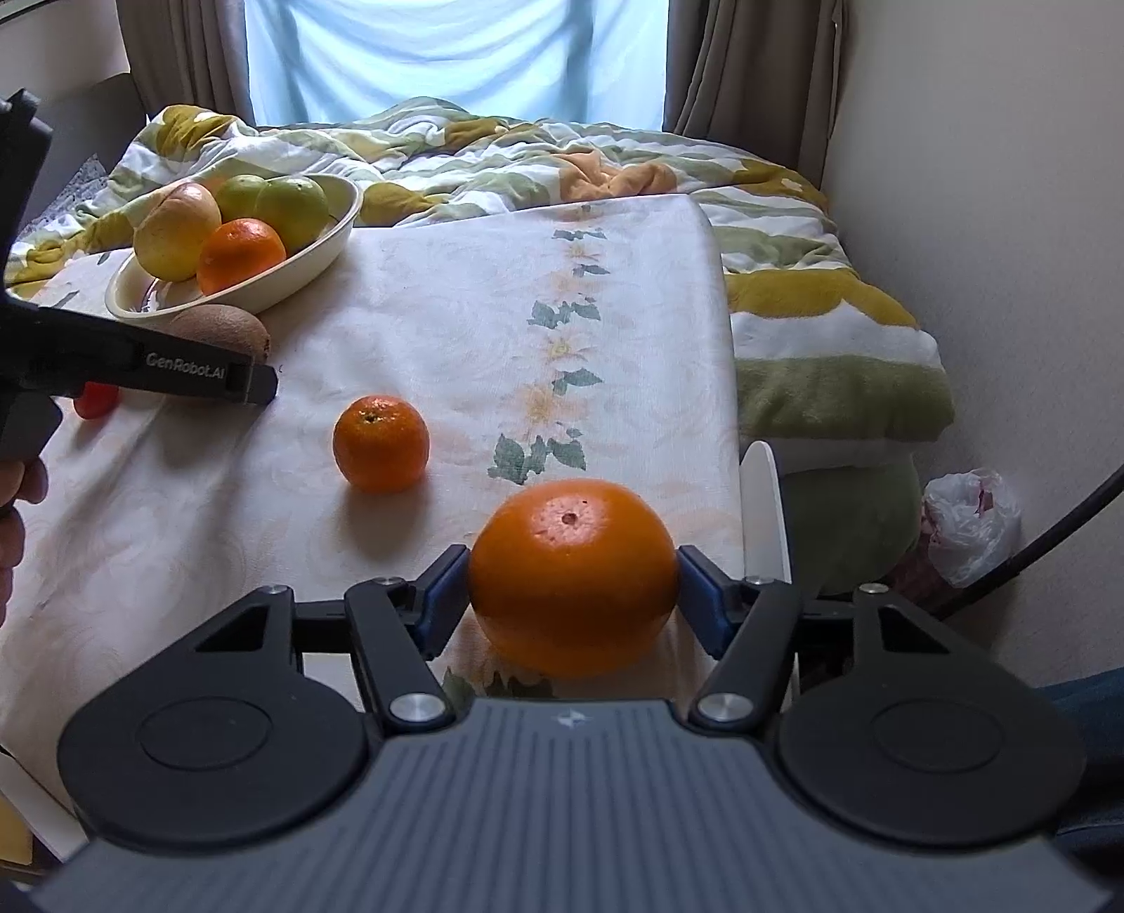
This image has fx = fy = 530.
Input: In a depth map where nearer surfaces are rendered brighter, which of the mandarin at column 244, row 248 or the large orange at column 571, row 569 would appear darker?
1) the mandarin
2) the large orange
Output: 1
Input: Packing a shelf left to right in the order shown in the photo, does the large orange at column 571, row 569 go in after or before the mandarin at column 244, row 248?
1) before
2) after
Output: 2
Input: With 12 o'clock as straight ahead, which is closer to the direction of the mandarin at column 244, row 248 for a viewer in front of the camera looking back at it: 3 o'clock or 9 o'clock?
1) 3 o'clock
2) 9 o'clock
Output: 1
